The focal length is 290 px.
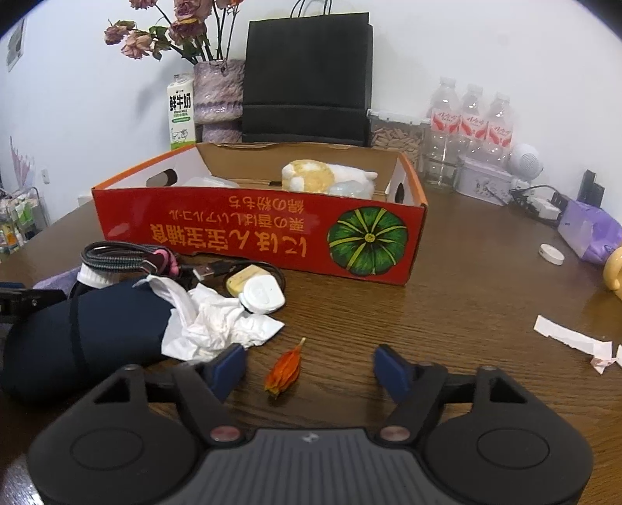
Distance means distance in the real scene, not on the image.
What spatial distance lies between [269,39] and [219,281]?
0.52 m

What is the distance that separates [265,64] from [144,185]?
14.39 inches

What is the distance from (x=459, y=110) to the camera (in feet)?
1.51

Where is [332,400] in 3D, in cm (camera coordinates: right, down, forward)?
(1.2, 6.6, 14.9)

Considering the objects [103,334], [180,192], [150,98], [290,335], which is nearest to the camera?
[103,334]

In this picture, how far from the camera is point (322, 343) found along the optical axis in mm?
183

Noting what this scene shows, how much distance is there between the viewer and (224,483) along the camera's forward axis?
4.0 centimetres

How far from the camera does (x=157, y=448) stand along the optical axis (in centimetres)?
4.6

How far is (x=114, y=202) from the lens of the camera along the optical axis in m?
0.24

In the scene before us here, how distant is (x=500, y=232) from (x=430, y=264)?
18.3cm

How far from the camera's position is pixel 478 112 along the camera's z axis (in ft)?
1.49

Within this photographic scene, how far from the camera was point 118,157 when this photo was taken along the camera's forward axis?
809 mm

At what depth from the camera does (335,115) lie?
0.48m

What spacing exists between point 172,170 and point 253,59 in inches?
12.49

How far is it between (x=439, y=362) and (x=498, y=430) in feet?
0.42

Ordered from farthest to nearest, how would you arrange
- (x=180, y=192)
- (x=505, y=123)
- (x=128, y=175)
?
(x=505, y=123) > (x=128, y=175) > (x=180, y=192)

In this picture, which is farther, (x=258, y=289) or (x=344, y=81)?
(x=344, y=81)

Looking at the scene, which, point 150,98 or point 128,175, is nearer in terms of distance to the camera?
point 128,175

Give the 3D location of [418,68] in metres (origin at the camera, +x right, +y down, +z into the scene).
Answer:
(0.229, -0.455, 0.465)

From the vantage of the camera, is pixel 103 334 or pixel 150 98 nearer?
pixel 103 334

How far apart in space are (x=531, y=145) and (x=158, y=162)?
74.4 cm

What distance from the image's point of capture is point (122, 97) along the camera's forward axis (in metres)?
0.67

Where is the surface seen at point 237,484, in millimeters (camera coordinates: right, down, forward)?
(-13, 36, 40)
